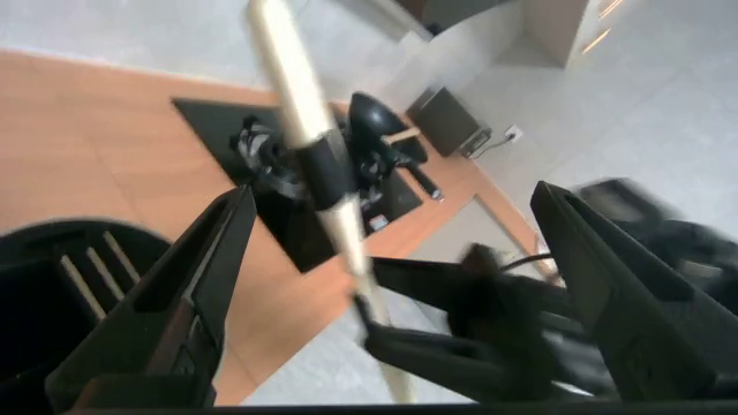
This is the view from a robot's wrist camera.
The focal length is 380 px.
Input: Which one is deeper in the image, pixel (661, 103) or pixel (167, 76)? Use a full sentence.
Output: Of the two, pixel (167, 76) and pixel (661, 103), the farther is pixel (661, 103).
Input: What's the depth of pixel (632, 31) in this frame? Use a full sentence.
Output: The camera is separated from pixel (632, 31) by 4.7 ft.
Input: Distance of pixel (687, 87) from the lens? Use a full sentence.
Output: Relative to the camera, pixel (687, 87) sits at a depth of 4.6 ft.
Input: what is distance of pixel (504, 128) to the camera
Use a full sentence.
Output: From the lens, pixel (504, 128) is about 5.6 ft away.
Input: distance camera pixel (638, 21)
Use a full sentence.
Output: Pixel (638, 21) lies at roughly 4.6 ft from the camera.
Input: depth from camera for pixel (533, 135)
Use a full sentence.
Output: Pixel (533, 135) is at a depth of 5.4 ft.
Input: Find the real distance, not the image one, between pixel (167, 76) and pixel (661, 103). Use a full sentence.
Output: The straight-line distance between pixel (167, 76) and pixel (661, 103) is 5.8 ft.
